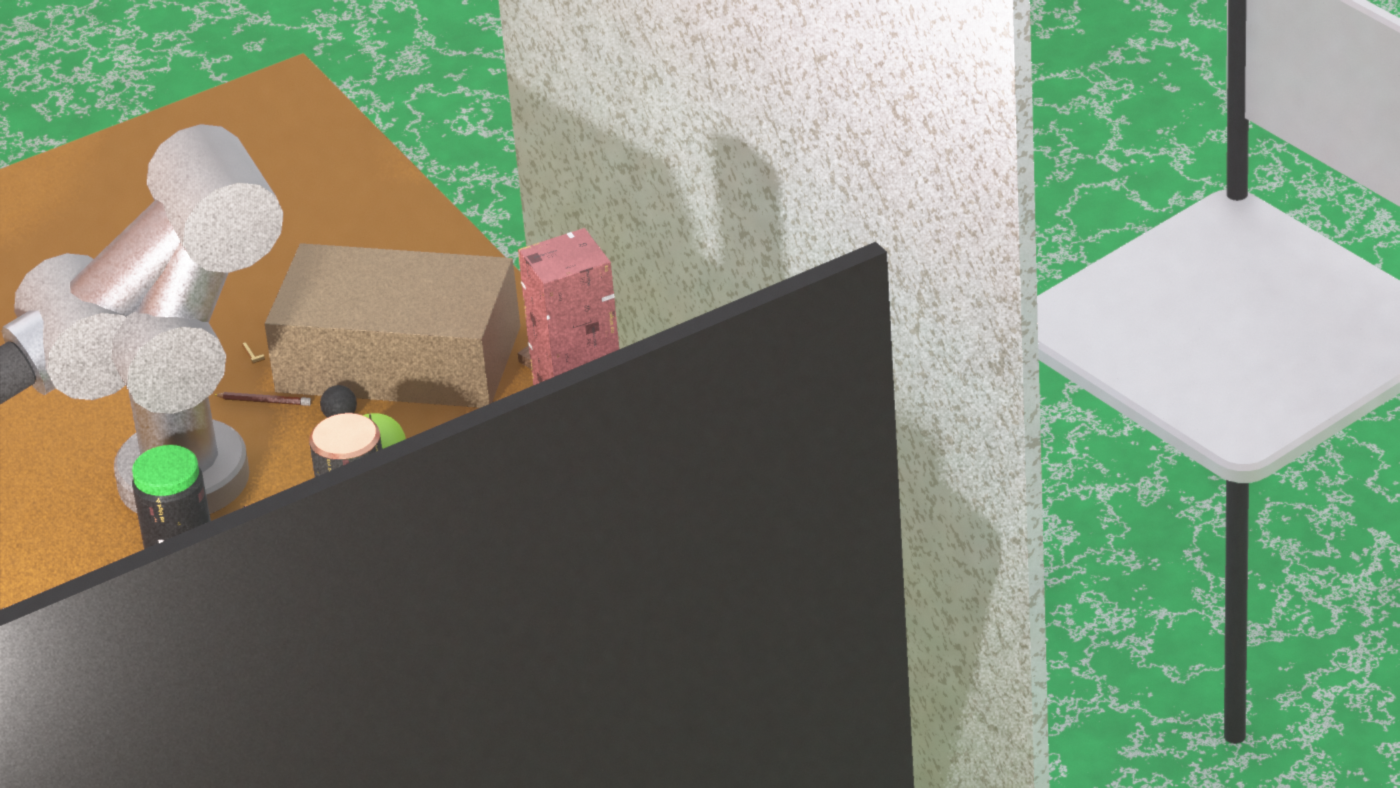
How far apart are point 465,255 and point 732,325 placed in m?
0.829

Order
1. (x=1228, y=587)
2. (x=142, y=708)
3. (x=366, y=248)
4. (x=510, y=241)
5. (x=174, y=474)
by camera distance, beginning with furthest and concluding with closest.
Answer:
(x=510, y=241), (x=1228, y=587), (x=366, y=248), (x=174, y=474), (x=142, y=708)

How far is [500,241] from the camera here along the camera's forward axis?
21.946 feet

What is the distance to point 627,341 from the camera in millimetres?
5647

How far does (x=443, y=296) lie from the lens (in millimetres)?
4905

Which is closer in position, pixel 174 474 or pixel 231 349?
pixel 174 474

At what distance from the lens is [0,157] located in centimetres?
694.3

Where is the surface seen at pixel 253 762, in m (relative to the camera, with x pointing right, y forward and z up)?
(-0.410, 4.157, -0.338)

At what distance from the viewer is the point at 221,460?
15.773ft

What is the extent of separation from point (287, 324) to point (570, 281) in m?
0.332

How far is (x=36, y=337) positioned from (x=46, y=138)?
2341 mm

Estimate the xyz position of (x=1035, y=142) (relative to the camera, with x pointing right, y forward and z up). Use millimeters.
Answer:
(504, 6794, 378)

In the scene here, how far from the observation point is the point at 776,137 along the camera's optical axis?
16.467ft

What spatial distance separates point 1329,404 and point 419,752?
5.494 feet

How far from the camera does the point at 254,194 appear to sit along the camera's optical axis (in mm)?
4593

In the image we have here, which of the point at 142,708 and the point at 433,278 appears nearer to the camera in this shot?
the point at 142,708

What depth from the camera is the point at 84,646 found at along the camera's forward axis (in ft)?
13.038
